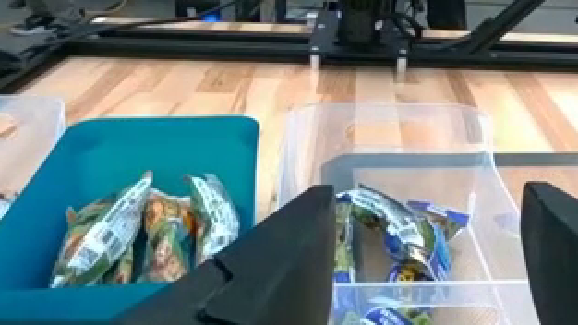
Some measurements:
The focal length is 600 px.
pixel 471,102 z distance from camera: 633 millimetres.
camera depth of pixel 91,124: 433 millimetres.
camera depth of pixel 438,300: 253 millimetres.
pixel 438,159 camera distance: 486 millimetres.
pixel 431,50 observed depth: 730 millimetres.
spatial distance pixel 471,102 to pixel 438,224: 285 millimetres.
